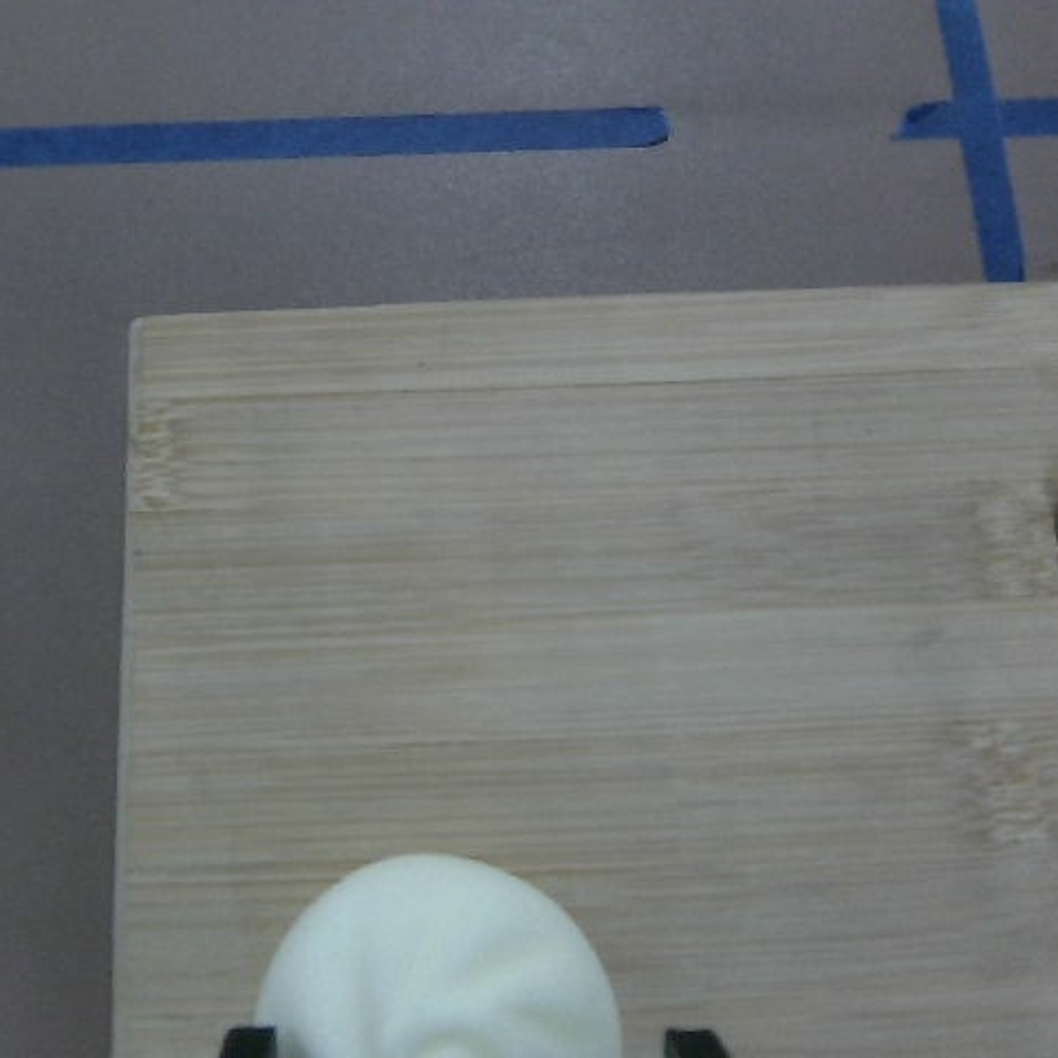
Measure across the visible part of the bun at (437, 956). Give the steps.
Actual span ~ 5.3 cm
Edges: (274, 956), (598, 956)
Span in the image = 598 - 274 = 324 px
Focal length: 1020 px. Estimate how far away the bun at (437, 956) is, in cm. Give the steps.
Depth = focal length * actual span / span in the image = 1020 * 5.3 / 324 = 16.7 cm
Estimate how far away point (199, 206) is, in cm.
22.7
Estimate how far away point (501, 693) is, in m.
0.184
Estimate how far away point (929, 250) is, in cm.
22.2
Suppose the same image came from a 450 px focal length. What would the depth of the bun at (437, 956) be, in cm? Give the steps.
Depth = focal length * actual span / span in the image = 450 * 5.3 / 324 = 7.4 cm
